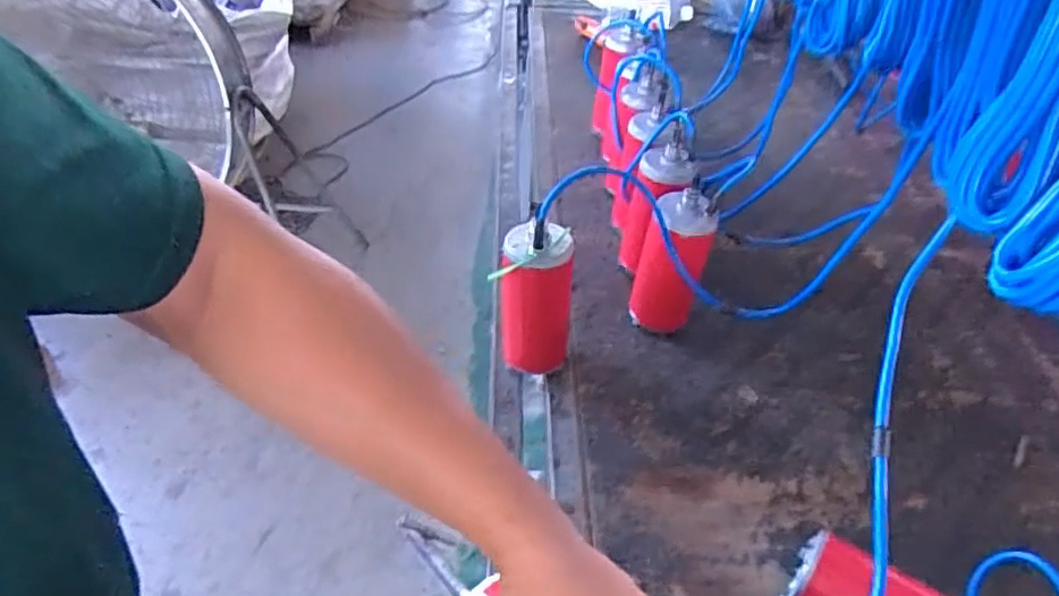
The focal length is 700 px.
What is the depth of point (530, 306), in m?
0.751
